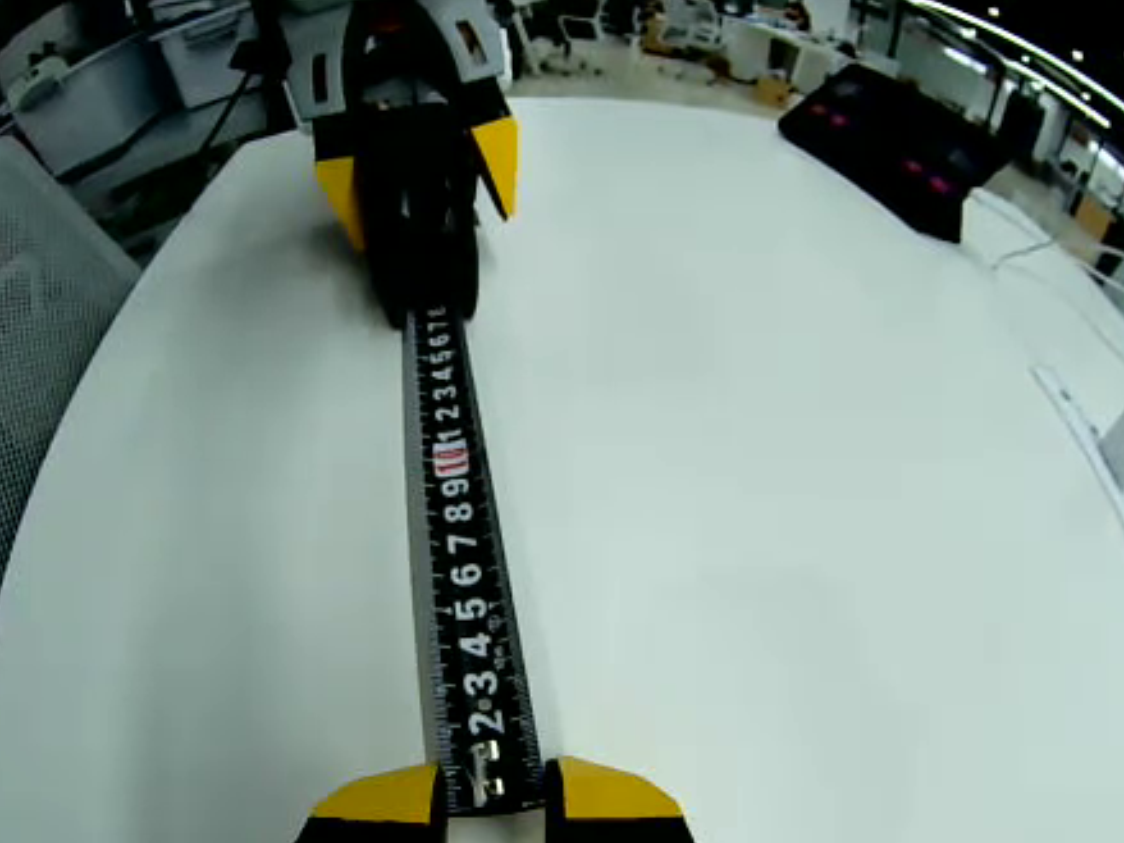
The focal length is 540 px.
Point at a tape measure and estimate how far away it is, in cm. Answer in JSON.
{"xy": [477, 695], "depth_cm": 12.6}
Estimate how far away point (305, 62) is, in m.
0.19
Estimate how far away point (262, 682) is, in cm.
14.0
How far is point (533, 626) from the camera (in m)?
0.15
